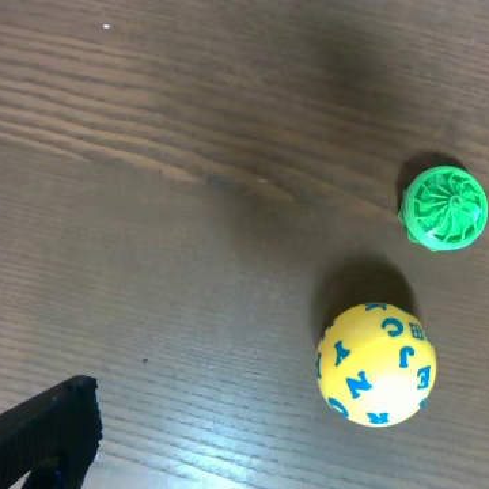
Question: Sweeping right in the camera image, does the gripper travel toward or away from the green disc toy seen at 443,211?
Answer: toward

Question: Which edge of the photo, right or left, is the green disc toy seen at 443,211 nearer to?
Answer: right

